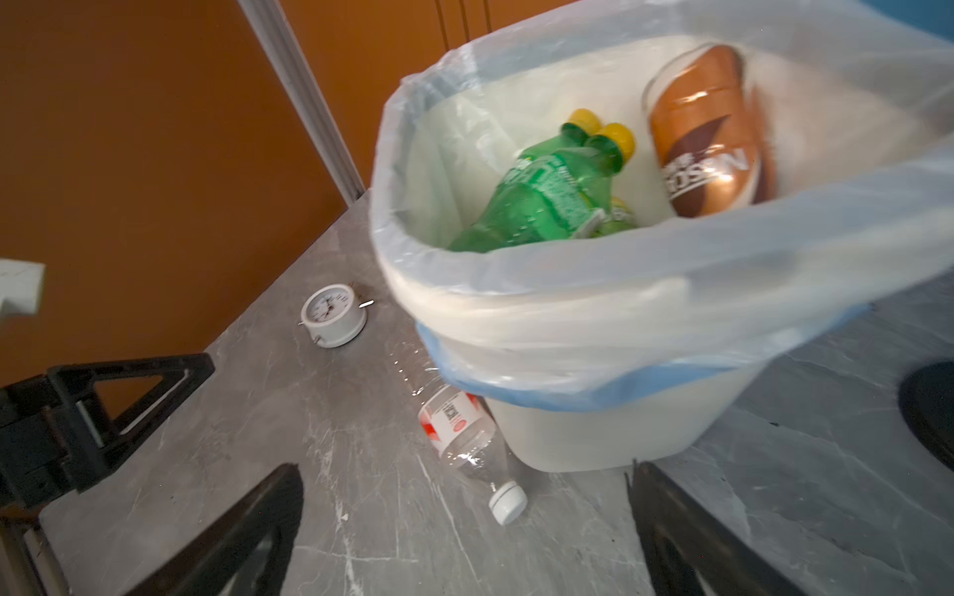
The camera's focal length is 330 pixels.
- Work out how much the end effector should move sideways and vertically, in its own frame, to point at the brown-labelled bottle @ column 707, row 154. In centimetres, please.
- Move 14.1 centimetres right and 6.6 centimetres up.
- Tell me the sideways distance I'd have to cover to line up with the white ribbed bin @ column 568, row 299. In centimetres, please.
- Close to 3.2 centimetres right.
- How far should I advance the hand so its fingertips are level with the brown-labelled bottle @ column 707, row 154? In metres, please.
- Still 0.139 metres.
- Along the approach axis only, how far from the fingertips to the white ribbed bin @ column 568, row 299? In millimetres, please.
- Still 27 millimetres.
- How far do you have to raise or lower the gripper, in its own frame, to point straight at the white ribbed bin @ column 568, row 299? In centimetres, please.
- Move the gripper 4.0 centimetres up.
